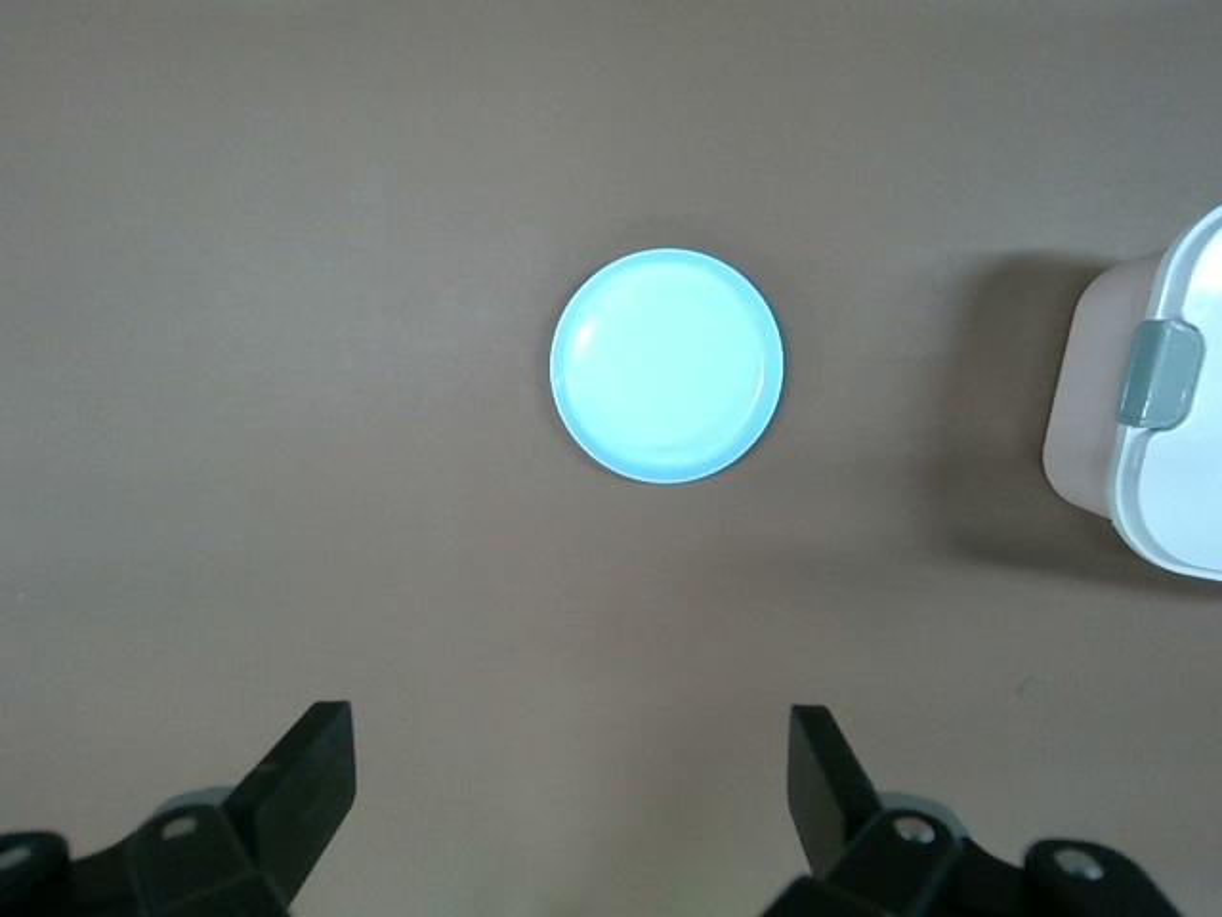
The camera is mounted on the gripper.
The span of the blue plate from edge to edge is 18 cm.
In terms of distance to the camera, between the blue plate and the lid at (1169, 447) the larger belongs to the blue plate.
